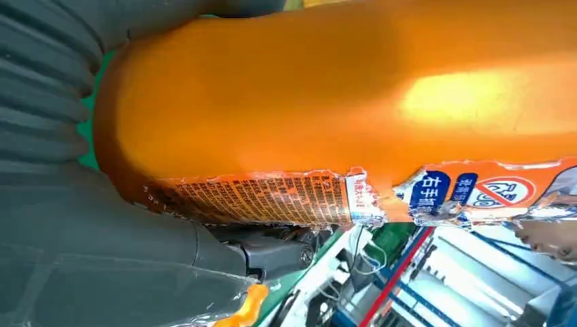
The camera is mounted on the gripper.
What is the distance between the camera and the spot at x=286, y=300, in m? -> 0.837
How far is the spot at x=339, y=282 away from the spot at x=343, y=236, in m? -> 0.348
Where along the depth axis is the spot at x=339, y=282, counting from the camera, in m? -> 1.123
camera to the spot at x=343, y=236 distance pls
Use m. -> 0.870
